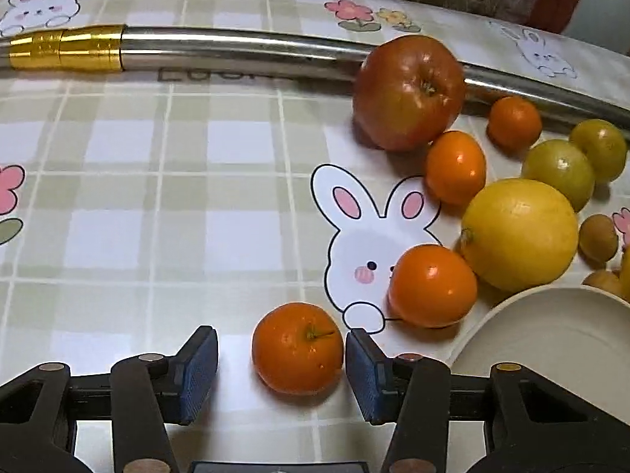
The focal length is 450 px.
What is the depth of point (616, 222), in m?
0.26
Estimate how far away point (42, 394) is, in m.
0.08
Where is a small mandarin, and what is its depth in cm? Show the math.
Pixel: (298, 348)
Endpoints: (297, 302), (297, 397)
Apparent size = 397 - 302 = 95 px
Physical size ≈ 3.5 cm
Depth = focal length * physical size / apparent size = 450 * 3.5 / 95 = 16.6 cm
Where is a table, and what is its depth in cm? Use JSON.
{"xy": [95, 208], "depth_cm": 20.4}
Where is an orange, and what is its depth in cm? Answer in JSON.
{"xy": [433, 287], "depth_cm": 17.3}
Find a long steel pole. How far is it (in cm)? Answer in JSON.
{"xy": [240, 45], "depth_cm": 25.2}
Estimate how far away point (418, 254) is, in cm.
18.1
